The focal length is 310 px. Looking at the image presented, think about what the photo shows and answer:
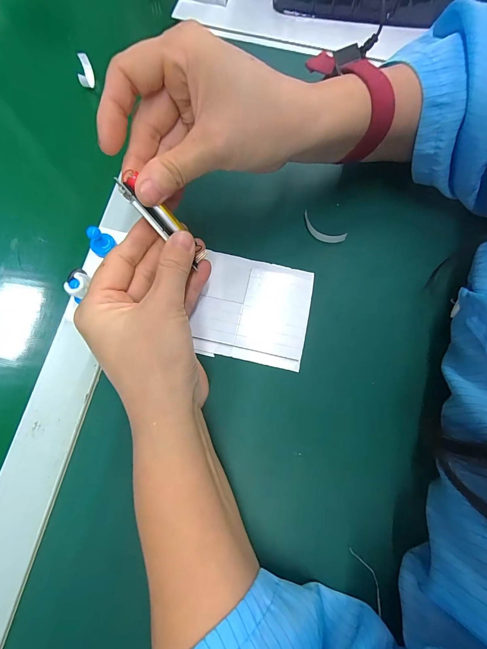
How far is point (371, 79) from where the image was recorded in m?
0.187

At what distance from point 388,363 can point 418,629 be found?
14.9 centimetres

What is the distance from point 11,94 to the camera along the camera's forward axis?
59.6 cm

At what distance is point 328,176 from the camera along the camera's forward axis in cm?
26.9

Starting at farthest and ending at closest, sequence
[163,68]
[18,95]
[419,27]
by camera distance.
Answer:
[18,95]
[419,27]
[163,68]

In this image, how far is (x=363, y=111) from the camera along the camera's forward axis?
186mm

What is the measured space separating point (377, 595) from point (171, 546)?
135 millimetres

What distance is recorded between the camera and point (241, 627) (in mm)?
133

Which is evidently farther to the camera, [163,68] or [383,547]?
[383,547]

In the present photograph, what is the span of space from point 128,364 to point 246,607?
125mm

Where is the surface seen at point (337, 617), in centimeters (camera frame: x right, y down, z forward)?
(5.5, 17.1, 17.8)

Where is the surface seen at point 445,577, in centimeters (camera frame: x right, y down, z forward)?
(9.6, 12.0, 14.5)

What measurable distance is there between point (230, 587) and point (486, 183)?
0.316 metres

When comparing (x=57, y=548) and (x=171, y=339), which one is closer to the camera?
(x=171, y=339)

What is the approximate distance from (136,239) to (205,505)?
0.155 meters

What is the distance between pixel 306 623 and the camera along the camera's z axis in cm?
15.2

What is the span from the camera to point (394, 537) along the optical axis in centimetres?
19.7

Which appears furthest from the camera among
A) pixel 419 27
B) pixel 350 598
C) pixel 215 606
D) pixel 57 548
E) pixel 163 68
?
pixel 419 27

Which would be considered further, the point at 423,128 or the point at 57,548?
the point at 57,548

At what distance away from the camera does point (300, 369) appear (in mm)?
226

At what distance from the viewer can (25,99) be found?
616 mm

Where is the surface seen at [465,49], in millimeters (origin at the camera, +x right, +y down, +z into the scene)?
(143, -177, 200)

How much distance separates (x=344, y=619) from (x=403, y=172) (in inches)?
12.68
